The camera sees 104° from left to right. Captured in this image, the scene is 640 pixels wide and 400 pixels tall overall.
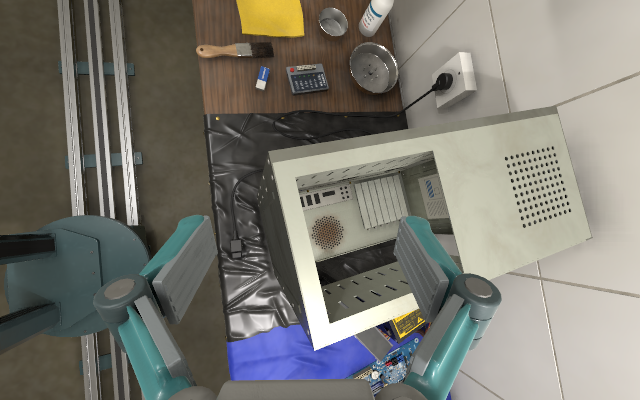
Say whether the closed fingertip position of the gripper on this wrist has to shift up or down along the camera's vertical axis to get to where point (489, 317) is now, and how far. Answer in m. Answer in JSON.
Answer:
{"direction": "down", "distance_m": 0.021}

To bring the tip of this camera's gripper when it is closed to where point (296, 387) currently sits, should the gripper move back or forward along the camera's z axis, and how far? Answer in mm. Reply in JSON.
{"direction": "back", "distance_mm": 81}

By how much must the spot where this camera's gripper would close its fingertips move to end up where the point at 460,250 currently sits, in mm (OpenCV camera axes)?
(172, 41, 162)

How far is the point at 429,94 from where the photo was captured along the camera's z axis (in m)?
0.673

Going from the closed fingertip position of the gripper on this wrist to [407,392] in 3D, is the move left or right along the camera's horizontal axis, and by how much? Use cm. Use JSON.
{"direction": "right", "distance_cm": 2.8}

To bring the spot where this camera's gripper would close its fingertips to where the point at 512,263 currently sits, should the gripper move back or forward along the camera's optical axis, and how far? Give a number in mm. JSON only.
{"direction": "forward", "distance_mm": 181}

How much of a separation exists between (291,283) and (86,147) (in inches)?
55.01

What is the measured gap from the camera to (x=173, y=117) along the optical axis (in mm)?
1282

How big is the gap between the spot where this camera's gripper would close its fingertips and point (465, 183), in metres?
0.257

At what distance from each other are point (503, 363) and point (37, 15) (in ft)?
7.139

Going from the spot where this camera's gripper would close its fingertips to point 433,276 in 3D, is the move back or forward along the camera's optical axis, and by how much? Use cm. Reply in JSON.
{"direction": "back", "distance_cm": 3.9}

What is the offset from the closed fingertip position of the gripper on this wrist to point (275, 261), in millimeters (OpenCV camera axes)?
(-79, 100, 353)

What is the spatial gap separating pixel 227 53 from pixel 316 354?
78.4 centimetres

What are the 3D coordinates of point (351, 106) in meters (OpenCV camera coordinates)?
(0.091, -0.269, 0.729)

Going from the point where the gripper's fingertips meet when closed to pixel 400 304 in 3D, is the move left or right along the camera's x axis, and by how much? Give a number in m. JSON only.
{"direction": "right", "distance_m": 0.093}

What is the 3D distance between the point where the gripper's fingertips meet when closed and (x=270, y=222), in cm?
27.9

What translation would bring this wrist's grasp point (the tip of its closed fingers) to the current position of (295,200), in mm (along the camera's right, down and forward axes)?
(-17, -18, 115)

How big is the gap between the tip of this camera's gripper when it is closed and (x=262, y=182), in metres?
0.266

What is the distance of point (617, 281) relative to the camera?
364 mm

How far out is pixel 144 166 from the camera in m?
1.225
